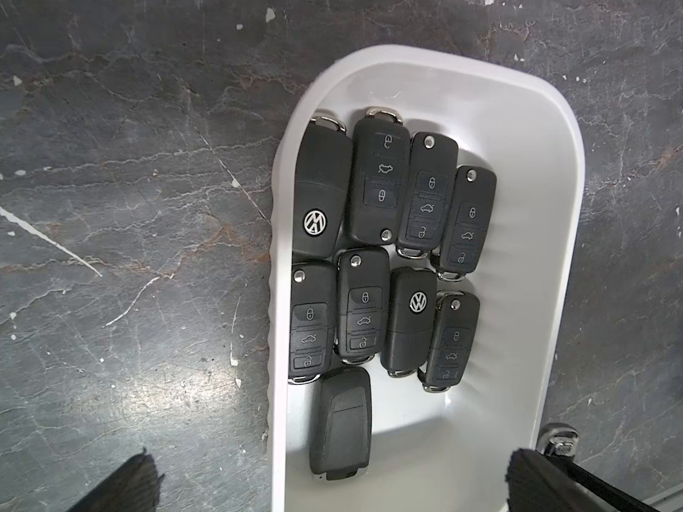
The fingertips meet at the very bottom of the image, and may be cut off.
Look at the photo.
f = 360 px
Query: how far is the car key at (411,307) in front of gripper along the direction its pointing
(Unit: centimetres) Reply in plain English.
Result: The along-axis distance from the fingertips to the car key at (411,307) works out to 12.8 centimeters.
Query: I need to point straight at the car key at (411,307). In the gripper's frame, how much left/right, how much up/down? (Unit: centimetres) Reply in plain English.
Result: The in-plane displacement from the gripper axis to the car key at (411,307) amounts to 4.8 centimeters right and 3.1 centimeters down.
